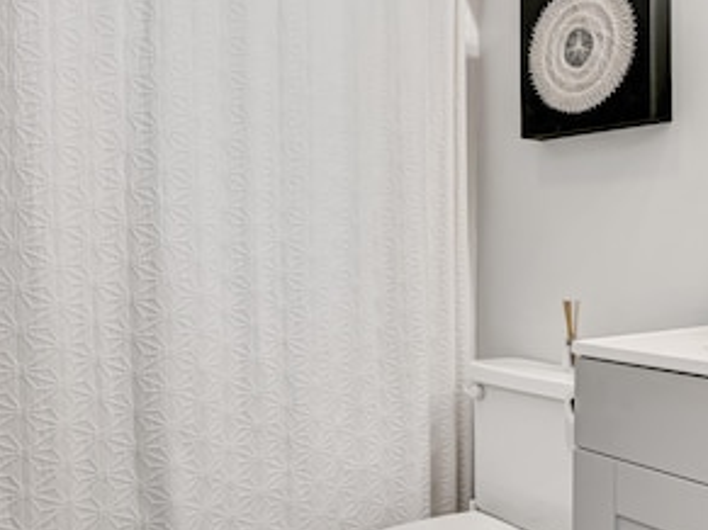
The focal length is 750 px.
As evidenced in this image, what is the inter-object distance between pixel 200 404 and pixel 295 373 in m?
0.24

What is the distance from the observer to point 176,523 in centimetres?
164

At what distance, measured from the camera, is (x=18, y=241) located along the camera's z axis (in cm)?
148

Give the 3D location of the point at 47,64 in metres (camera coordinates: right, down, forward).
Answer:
(-0.59, -0.40, 1.49)

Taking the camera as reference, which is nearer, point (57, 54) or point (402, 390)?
point (57, 54)

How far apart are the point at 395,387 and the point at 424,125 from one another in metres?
0.70

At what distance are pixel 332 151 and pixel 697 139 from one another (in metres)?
0.84

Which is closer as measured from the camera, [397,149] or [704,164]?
[704,164]

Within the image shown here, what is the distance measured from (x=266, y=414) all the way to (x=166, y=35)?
87 centimetres

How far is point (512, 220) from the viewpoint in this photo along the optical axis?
203 centimetres

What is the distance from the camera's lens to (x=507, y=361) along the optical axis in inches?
76.8

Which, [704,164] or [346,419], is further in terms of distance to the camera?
[346,419]

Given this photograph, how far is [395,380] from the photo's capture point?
6.40ft

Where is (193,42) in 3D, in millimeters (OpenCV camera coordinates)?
(-348, -492, 1645)

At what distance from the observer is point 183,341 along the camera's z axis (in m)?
1.65

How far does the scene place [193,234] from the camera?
1.65m

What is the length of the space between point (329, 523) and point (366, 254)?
660 millimetres

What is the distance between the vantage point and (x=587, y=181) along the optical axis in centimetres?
179

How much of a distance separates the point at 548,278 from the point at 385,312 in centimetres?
43

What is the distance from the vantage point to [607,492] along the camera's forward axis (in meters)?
1.14

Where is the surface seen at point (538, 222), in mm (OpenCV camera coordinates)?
(494, -115, 1944)
